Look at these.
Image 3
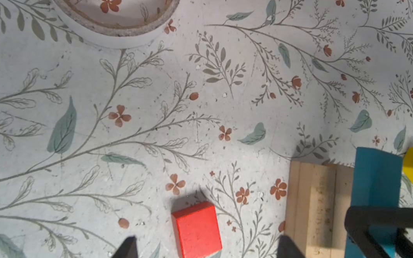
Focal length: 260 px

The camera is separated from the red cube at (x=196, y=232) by 19.1 cm.
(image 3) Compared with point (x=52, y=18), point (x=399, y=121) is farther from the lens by 12.7 cm.
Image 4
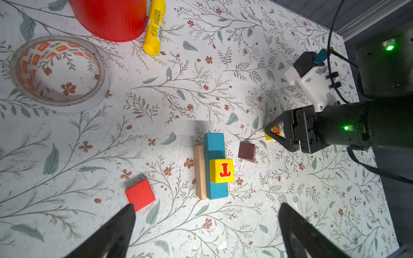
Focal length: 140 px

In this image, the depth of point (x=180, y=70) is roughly 27.3 cm.
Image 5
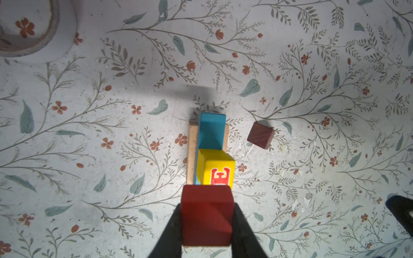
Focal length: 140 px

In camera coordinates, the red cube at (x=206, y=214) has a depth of 8.1 cm.
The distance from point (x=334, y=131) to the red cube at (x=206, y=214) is 28.8 cm.
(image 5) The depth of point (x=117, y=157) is 19.1 cm.
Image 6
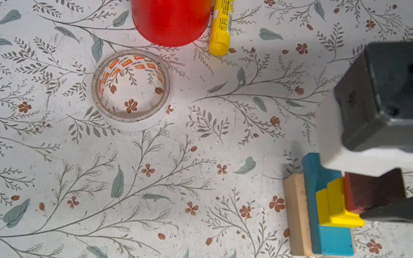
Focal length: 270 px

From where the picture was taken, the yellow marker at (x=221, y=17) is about 36.0 cm away.
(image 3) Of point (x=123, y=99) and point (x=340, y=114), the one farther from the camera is point (x=340, y=114).
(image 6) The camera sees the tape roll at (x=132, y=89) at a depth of 33.1 cm.
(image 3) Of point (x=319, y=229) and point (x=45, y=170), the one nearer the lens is point (x=45, y=170).
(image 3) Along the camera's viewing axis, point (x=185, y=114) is 20.6 cm out.
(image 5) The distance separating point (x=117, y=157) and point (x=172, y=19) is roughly 17.7 cm.
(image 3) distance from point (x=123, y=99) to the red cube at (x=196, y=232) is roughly 10.3 cm
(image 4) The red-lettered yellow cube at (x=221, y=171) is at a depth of 19.6 cm.
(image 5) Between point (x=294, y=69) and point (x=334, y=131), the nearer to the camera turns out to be point (x=294, y=69).
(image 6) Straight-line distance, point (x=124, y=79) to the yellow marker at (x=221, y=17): 14.1 cm.
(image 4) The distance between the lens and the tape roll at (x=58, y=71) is 20.0 cm.
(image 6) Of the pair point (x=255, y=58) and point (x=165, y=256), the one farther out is point (x=255, y=58).
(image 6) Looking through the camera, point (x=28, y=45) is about 33.2 cm away.
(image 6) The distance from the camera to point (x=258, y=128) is 33.6 cm.
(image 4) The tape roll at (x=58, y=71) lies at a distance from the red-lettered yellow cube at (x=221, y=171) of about 25.8 cm.
